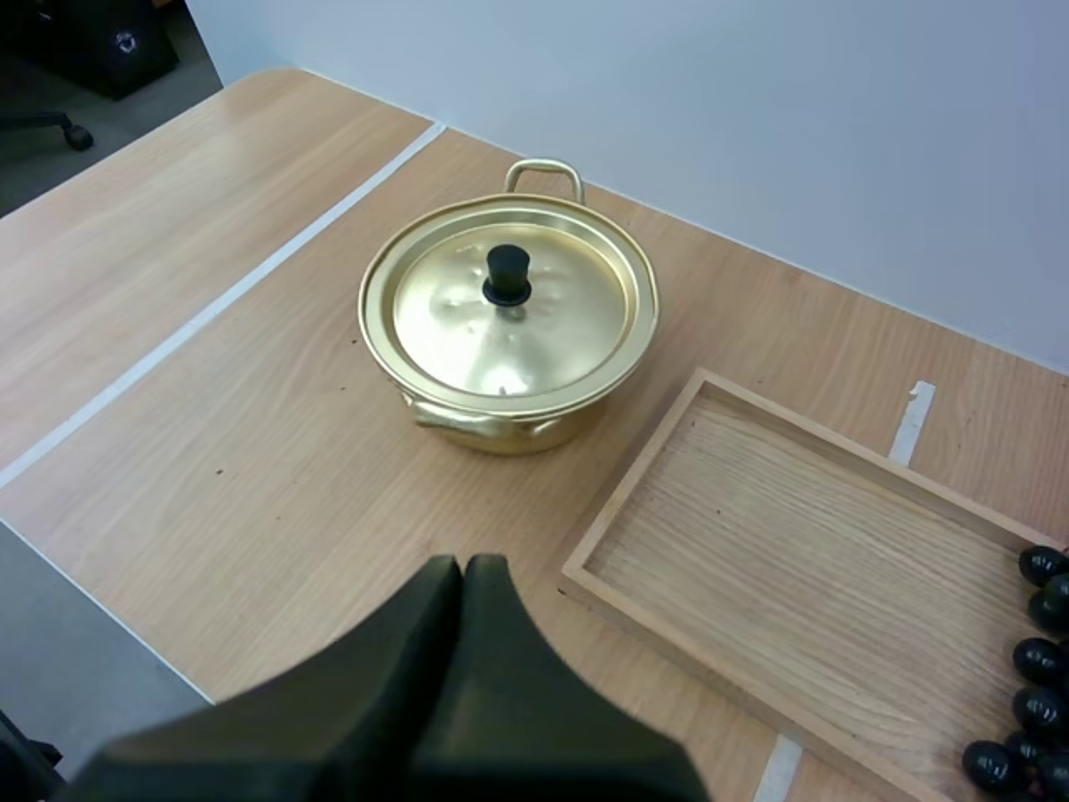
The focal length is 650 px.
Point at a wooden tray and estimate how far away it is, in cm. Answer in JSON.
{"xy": [784, 552], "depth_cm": 34.9}
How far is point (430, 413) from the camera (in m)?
0.30
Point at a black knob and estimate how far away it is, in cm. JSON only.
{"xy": [505, 271], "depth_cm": 34.3}
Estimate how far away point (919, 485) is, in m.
0.35
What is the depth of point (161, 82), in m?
1.85
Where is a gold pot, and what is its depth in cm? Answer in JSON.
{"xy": [505, 326], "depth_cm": 35.1}
